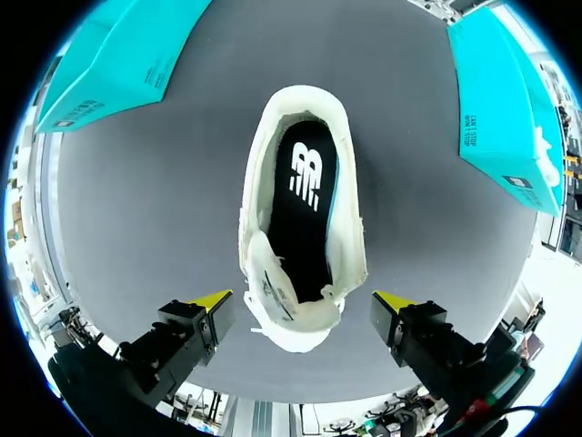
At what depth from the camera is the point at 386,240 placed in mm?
229

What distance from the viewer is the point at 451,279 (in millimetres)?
260

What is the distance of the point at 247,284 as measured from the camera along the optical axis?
9.31 inches

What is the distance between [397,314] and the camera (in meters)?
0.075

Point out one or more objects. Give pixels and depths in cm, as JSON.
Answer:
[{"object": "black insole", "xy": [306, 210], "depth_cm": 16.9}]

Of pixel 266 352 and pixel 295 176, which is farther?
pixel 266 352

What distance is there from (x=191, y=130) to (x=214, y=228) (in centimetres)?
12.4

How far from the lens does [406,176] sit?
208mm

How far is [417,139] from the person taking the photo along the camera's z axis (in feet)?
0.641

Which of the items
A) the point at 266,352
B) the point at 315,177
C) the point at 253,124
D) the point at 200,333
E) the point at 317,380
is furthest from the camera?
the point at 317,380

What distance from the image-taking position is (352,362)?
0.982 ft

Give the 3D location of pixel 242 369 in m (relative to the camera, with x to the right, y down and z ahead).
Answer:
(-0.125, 0.295, 0.293)

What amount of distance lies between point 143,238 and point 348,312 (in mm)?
330

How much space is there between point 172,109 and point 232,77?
88 millimetres

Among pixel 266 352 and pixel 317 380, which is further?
pixel 317 380

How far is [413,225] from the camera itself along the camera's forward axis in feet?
0.742

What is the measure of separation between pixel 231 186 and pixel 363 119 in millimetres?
168

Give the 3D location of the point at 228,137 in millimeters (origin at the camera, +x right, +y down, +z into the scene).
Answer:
(-83, -96, 186)
